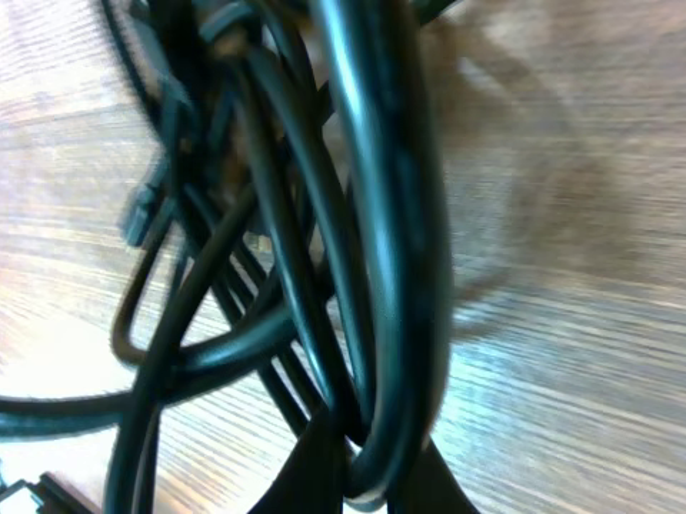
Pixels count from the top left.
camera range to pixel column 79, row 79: 8.0in
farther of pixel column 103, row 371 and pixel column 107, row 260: pixel column 103, row 371
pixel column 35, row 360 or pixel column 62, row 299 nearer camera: pixel column 62, row 299
